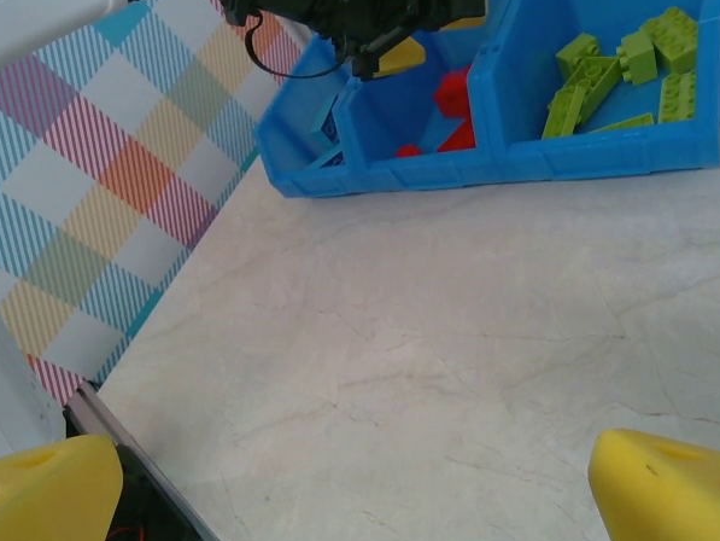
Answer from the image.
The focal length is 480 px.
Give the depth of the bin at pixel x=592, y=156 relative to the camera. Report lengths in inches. The depth is 14.3 in.
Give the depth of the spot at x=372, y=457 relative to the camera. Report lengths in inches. The depth is 14.8 in.
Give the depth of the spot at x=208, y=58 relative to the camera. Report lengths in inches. The depth is 31.1 in.
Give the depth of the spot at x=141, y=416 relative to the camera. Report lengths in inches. The depth is 23.0 in.
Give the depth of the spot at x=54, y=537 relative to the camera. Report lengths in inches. The depth is 2.9 in.
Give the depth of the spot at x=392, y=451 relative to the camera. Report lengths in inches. The depth is 14.5 in.
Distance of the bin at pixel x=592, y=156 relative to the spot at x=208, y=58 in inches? approx 26.1 in
